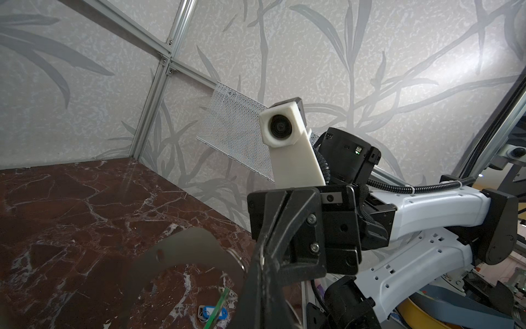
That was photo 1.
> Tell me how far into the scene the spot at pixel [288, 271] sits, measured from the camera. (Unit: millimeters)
approx. 117 mm
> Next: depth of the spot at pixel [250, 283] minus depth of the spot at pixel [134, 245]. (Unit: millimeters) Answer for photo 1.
approx. -308 mm
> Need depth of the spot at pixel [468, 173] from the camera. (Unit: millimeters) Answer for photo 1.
approx. 541 mm
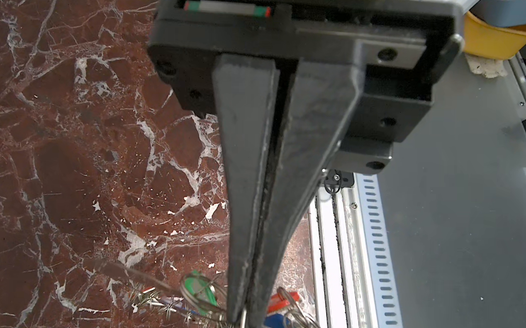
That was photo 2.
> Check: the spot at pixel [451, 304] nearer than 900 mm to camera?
yes
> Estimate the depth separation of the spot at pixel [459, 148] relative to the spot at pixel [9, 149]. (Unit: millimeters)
approx. 207 mm
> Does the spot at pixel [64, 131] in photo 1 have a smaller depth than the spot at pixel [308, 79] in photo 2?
no
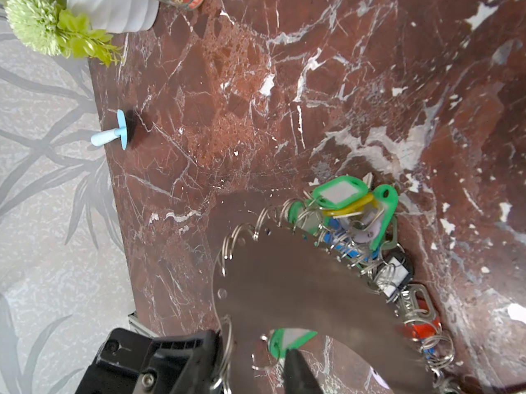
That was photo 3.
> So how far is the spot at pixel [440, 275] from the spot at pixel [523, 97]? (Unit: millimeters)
approx. 105 mm
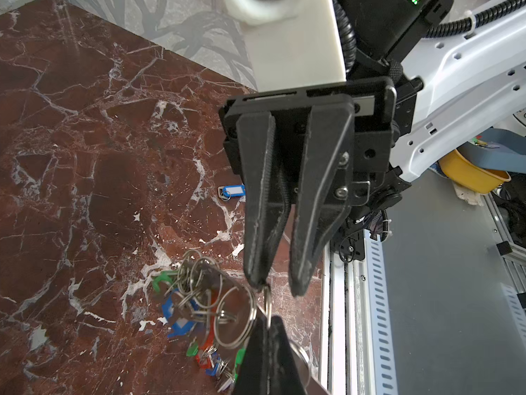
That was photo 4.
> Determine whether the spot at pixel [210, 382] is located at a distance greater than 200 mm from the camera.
yes
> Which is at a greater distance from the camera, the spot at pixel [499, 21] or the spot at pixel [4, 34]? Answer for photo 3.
the spot at pixel [4, 34]
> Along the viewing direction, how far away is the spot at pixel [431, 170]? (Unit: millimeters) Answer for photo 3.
approx. 186 mm
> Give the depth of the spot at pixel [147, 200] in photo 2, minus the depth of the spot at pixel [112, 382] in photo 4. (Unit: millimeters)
127 mm
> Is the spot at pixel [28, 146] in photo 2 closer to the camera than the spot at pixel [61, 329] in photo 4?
no
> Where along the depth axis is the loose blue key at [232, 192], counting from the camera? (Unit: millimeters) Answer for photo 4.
approx. 427 mm
